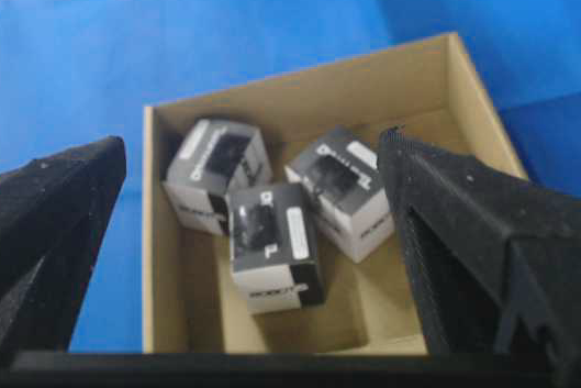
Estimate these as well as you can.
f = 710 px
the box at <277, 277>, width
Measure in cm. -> About 5.1 cm across.
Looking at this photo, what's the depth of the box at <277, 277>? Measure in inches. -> 16.2 in from the camera.
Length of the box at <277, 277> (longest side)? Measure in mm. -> 76 mm end to end.
